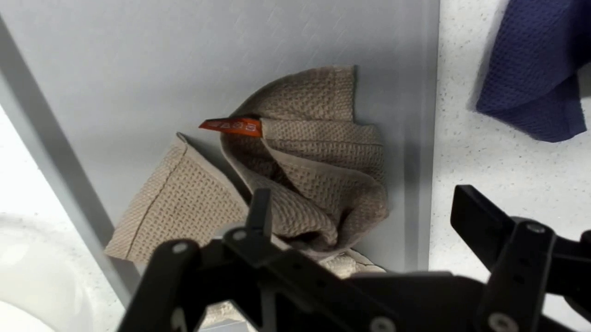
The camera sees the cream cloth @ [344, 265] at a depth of 29cm.
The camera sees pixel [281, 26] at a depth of 24cm.
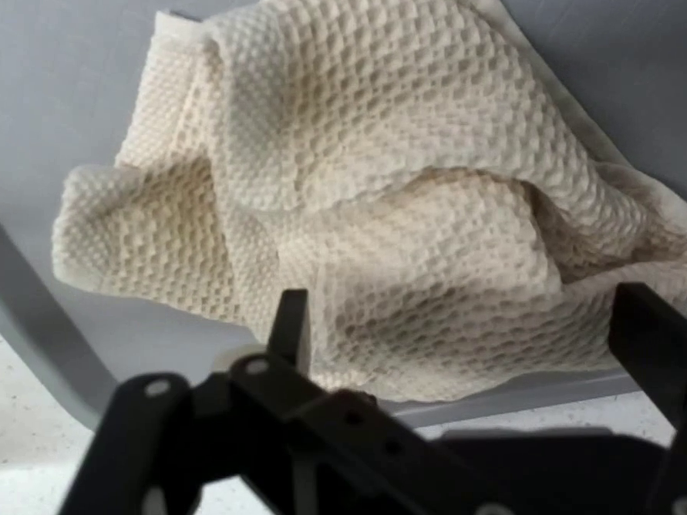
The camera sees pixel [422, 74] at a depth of 16cm.
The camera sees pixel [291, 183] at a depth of 17cm.
